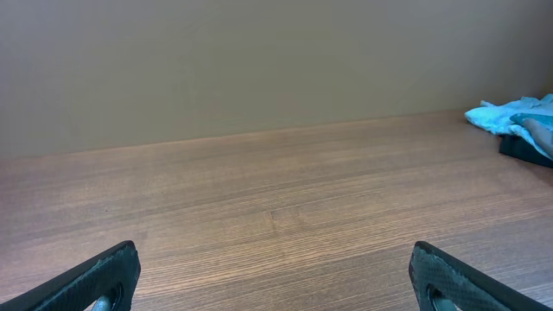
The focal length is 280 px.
estimated depth of the spot at (486, 140):
0.580m.
the spot at (125, 34) distance from the spot at (320, 288):
0.507m.
farther from viewpoint the spot at (125, 34) vs the spot at (526, 117):
The spot at (526, 117).
far object the spot at (382, 209) vs the spot at (14, 115):
The spot at (14, 115).
